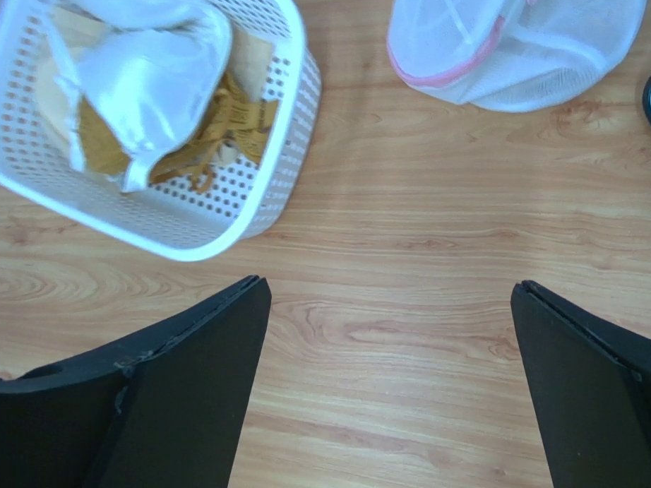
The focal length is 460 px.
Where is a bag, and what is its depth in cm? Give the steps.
Location: (504, 45)
Edges: (387, 45), (630, 45)
Span in the image = 630 - 387 = 243 px
Physical span ≈ 18.0 cm
Distance from the camera = focal length * physical span / span in the image = 460 * 18.0 / 243 = 34.1 cm
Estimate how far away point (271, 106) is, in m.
0.430
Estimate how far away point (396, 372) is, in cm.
39.7
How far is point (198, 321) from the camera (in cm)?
10.2
